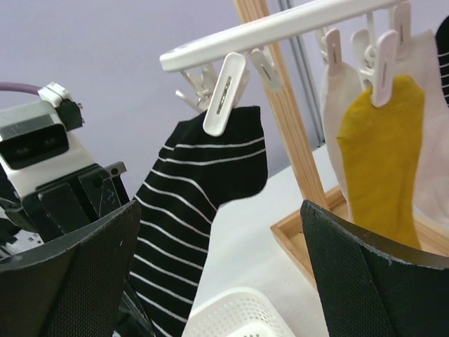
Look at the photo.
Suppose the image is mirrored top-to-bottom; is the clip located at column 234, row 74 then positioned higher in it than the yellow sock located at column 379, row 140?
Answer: no
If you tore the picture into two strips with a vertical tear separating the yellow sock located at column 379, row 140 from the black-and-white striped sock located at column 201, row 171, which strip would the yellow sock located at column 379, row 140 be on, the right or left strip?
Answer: right
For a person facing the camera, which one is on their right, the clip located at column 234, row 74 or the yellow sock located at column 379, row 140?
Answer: the clip
